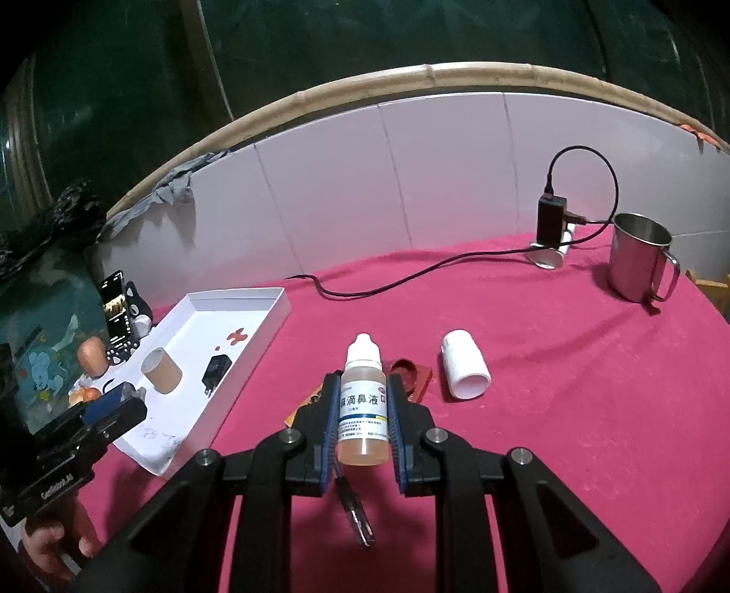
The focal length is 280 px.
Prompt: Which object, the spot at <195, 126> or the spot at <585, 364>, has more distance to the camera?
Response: the spot at <195, 126>

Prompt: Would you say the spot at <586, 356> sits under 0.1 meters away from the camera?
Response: nope

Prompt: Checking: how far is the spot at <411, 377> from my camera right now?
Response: about 0.233 meters

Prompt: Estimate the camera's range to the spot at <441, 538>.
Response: about 0.045 meters

